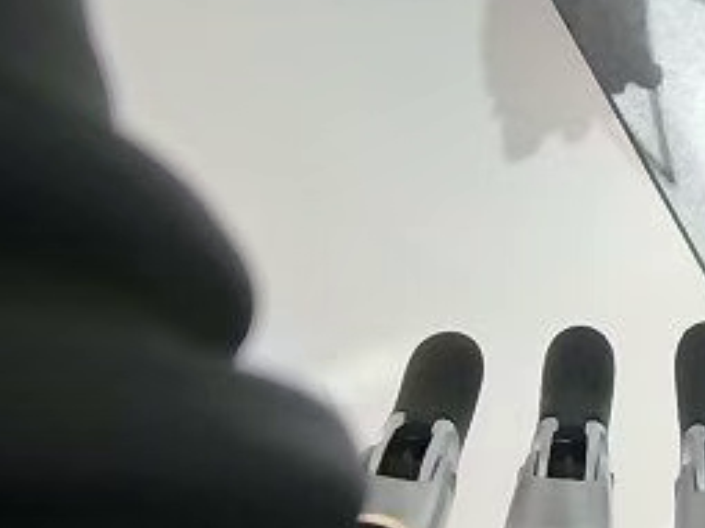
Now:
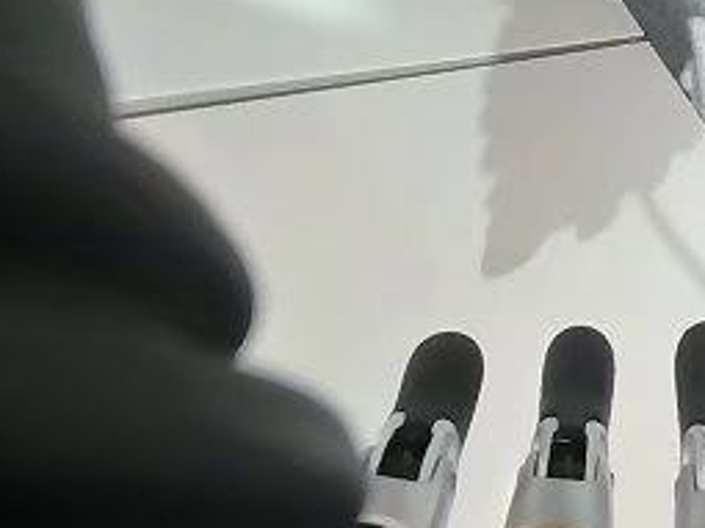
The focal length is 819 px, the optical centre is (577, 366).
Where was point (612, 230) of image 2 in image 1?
[457, 130]
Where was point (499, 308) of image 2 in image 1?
[307, 172]
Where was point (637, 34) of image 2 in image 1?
out of view
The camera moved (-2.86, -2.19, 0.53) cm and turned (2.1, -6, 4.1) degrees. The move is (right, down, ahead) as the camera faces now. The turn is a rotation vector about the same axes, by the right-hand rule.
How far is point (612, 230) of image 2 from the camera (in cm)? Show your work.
In image 1: (457, 130)
Lens distortion: small
Corrected for the turn = (457, 130) rotated by (-2.1, 6, -4.1) degrees = (529, 170)
Parallax in x = 529 - 612 = -83 px
Pixels from centre = 529 - 577 = -48 px
Depth = (focal length × move right - pixels from centre × move ahead) / parallax = (819 × (-2.86) - (-48) × 0.53) / (-83) = (-2342.34 - (-25.44)) / (-83) = -2316.9 / (-83) = 27.9 cm
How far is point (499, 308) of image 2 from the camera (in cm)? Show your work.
In image 1: (307, 172)
Lens distortion: small
Corrected for the turn = (307, 172) rotated by (-2.1, 6, -4.1) degrees = (389, 225)
Parallax in x = 389 - 499 = -110 px
Pixels from centre = 389 - 577 = -188 px
Depth = (focal length × move right - pixels from centre × move ahead) / parallax = (819 × (-2.86) - (-188) × 0.53) / (-110) = (-2342.34 - (-99.64)) / (-110) = -2242.7 / (-110) = 20.4 cm
